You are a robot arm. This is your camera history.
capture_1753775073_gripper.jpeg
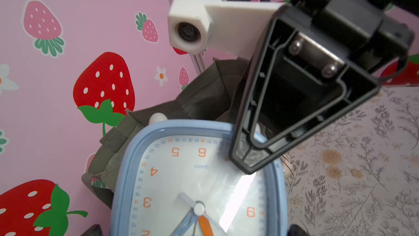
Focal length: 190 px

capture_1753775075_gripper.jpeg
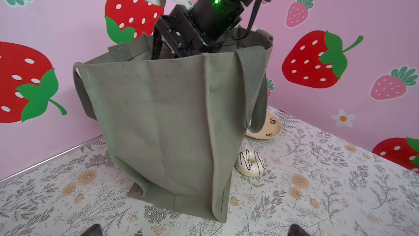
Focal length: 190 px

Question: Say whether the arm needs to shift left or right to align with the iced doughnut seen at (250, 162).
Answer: Right, as far as I can tell.

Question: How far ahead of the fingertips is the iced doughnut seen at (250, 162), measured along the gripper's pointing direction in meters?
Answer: 0.29m ahead.

